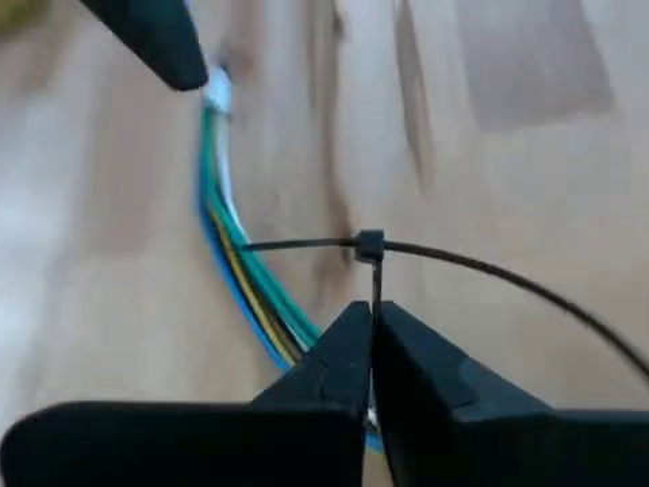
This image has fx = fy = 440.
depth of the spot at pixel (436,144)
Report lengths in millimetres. approx. 161 millimetres
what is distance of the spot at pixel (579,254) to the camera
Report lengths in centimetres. approx. 13.0 centimetres
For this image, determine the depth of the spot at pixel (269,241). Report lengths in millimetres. approx. 167 millimetres
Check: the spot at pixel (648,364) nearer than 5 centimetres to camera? nope
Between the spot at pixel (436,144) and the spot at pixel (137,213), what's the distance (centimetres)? approx. 13.2 centimetres
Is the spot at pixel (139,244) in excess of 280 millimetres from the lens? nope
